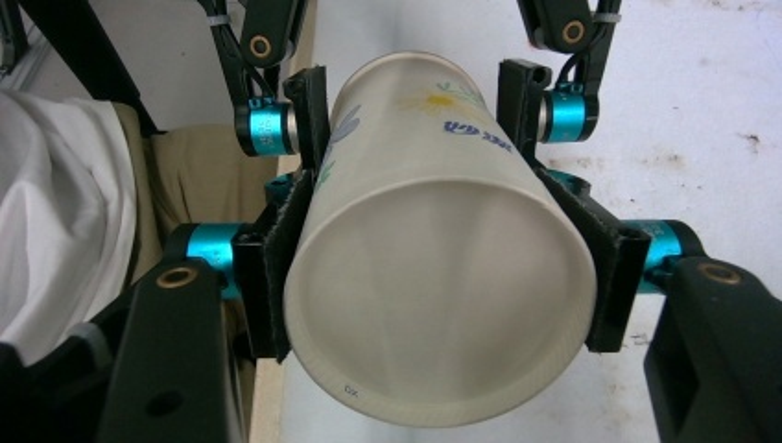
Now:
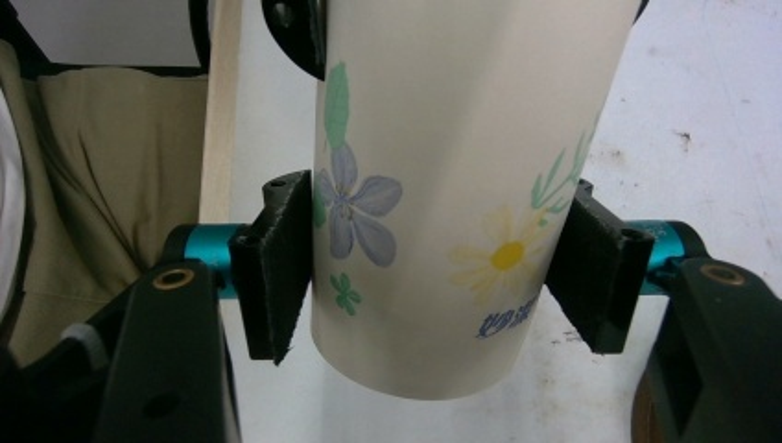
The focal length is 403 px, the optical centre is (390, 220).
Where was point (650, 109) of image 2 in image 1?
[707, 115]
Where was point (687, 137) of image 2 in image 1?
[754, 139]
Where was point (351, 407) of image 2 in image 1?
hidden
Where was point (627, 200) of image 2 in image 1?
[692, 202]
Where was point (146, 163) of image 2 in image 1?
[229, 197]
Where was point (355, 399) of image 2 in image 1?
hidden
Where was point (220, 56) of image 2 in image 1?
hidden
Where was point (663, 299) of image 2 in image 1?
hidden
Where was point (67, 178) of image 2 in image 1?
[166, 211]
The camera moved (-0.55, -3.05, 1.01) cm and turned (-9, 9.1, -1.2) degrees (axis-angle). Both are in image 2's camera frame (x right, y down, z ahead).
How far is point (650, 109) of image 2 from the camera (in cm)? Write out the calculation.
Same point in image 1: (707, 115)
Lens distortion: small
With the camera's turn undone = (707, 115) rotated by (9, -9.1, 1.2) degrees = (629, 65)
Disparity in y = 65 - 109 = -44 px
Pixels from centre = 65 - 220 = -155 px
Depth = (focal length × move down - pixels from centre × move ahead) / disparity = (403 × (-3.05) - (-155) × 1.01) / (-44) = (-1229.15 - (-156.55)) / (-44) = -1072.6 / (-44) = 24.4 cm
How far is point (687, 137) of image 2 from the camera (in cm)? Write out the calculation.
Same point in image 1: (754, 139)
Lens distortion: small
With the camera's turn undone = (754, 139) rotated by (9, -9.1, 1.2) degrees = (665, 91)
Disparity in y = 91 - 137 = -46 px
Pixels from centre = 91 - 220 = -129 px
Depth = (focal length × move down - pixels from centre × move ahead) / disparity = (403 × (-3.05) - (-129) × 1.01) / (-46) = (-1229.15 - (-130.29)) / (-46) = -1098.86 / (-46) = 23.9 cm
